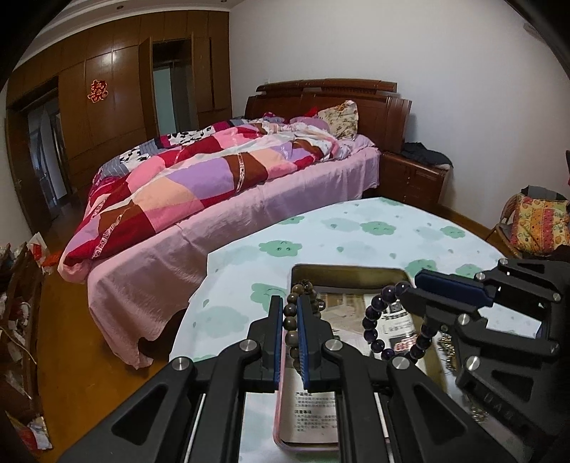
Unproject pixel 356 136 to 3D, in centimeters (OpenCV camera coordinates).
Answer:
(55.0, -87.2, 153.5)

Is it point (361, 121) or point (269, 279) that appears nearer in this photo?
point (269, 279)

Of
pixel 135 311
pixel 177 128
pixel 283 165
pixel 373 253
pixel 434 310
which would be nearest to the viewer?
pixel 434 310

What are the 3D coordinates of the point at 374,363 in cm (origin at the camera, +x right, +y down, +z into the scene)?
(3.3, 4.4, 6.9)

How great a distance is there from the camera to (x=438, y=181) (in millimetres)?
1209

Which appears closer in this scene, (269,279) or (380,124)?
(269,279)

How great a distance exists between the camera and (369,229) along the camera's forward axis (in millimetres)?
385

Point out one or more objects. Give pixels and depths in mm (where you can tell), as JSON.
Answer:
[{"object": "shallow metal tin", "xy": [349, 271], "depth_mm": 258}, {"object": "purple bracelet", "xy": [374, 321]}, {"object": "brown wooden bead bracelet", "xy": [290, 322]}, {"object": "wicker chair", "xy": [506, 242]}, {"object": "patchwork quilt", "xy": [200, 178], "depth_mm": 766}]

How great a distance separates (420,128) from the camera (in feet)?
4.574

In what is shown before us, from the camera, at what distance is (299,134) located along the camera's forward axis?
134.8 centimetres

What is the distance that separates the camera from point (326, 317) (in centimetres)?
24.4

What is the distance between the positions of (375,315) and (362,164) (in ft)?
4.548

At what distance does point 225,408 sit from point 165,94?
164.16 inches

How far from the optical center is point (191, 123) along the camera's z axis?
260.7 cm

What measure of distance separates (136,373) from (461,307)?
1.071 m

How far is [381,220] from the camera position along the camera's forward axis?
1.328ft

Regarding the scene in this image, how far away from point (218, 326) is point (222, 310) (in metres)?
0.022

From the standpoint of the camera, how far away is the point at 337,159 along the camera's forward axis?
1.274 meters
